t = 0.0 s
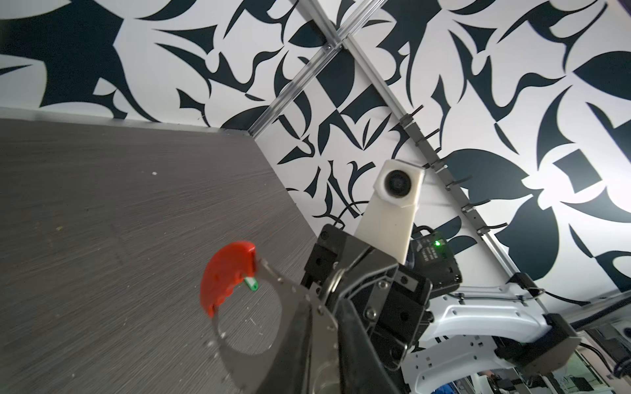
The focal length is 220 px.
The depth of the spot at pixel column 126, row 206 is 14 in.
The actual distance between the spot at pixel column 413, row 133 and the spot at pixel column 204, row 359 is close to 27 in.
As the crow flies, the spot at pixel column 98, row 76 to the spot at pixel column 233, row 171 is 12 in.
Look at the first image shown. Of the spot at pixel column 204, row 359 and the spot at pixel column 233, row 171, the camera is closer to the spot at pixel column 204, row 359.
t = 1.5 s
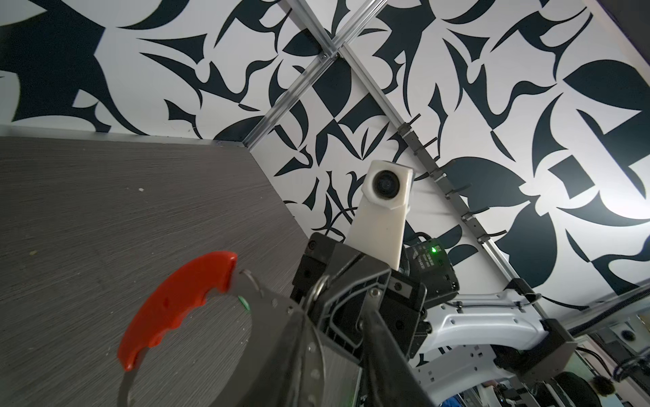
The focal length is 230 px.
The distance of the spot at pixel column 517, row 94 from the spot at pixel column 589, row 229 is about 15 in.
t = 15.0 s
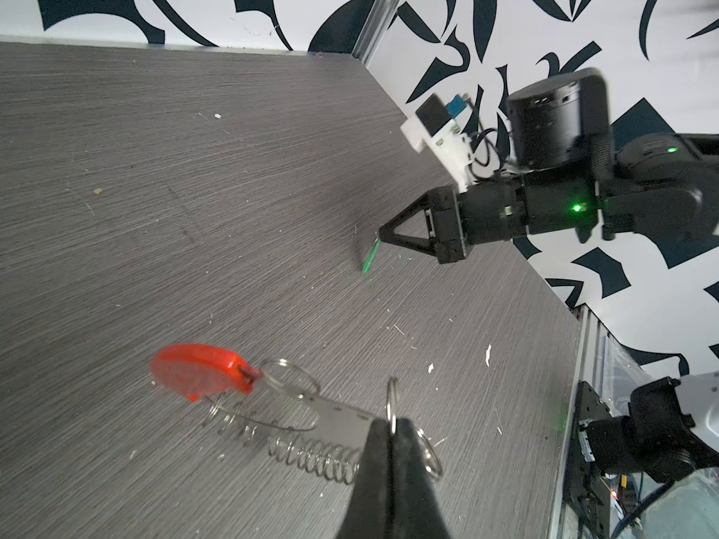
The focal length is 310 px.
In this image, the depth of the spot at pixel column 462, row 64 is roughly 24 in.
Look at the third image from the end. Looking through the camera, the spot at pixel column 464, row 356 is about 15 in away.
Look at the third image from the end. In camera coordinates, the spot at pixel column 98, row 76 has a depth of 15 in.
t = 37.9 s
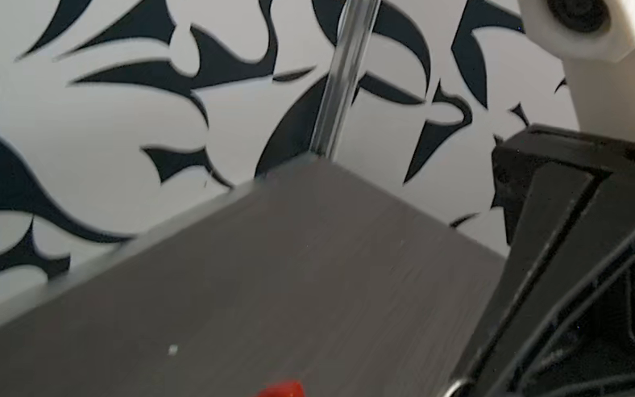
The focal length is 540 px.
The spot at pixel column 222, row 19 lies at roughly 23 in from the camera.
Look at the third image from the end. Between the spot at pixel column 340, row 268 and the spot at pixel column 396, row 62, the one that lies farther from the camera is the spot at pixel column 396, row 62.
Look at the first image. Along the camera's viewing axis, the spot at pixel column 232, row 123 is 29 in out.
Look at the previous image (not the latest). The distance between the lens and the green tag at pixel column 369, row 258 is 16 in.
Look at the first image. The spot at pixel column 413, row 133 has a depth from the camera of 26 in.
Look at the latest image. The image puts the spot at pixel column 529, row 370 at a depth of 5 in.
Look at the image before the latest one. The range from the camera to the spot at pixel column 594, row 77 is 8 in.
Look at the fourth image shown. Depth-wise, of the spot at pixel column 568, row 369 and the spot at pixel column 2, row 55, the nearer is the spot at pixel column 568, row 369.
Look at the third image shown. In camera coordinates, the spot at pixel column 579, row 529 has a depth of 14 in.
